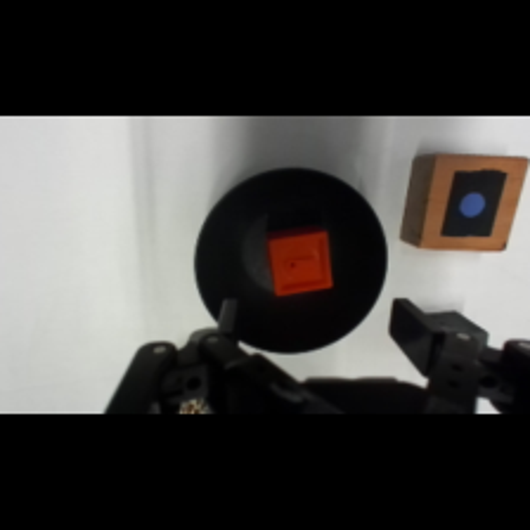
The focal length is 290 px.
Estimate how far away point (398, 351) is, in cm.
35.1
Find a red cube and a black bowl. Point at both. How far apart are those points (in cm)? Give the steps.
Red cube: at (301, 263), depth ≈ 27.3 cm
Black bowl: at (225, 225), depth ≈ 28.0 cm
Offset in the image plane ≈ 8.2 cm
Depth offset = 28.0 - 27.3 = 0.7 cm
Straight-line distance = √(offset in the image plane² + depth offset²) = √(8.2² + 0.7²) = 8.2 cm
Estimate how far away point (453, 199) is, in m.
0.270
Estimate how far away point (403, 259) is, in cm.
32.1
